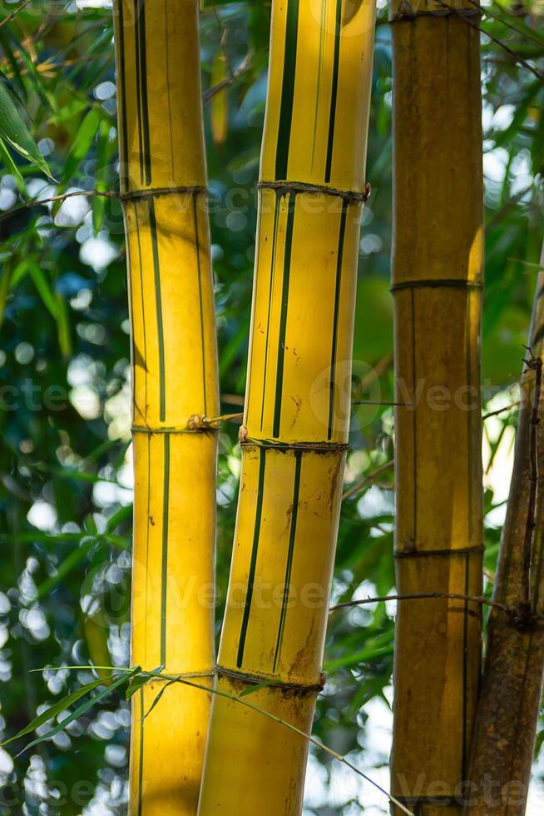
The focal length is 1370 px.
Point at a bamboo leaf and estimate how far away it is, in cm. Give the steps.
Location: (79, 708)
Edges: (17, 754), (139, 666)
Size in the image = √((139 − 17)² + (754 − 666)²) = 150 px
Real size ≈ 12.8 cm
Distance = focal length × real size ÷ size in the image = 1370 × 12.8 ÷ 150 = 116.9 cm
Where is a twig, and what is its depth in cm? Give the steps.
Location: (422, 597)
Edges: (328, 607), (511, 610)
Size in the image = √((511 − 328)² + (610 − 607)²) = 183 px
Real size ≈ 17.0 cm
Distance = focal length × real size ÷ size in the image = 1370 × 17.0 ÷ 183 = 127.3 cm
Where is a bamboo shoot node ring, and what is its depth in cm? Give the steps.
Location: (273, 681)
Edges: (216, 673), (323, 689)
Size in the image = √((323 − 216)² + (689 − 673)²) = 108 px
Real size ≈ 9.4 cm
Distance = focal length × real size ÷ size in the image = 1370 × 9.4 ÷ 108 = 119.2 cm
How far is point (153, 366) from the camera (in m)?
1.331
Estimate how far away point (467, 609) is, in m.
1.345
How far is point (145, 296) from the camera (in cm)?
133.3
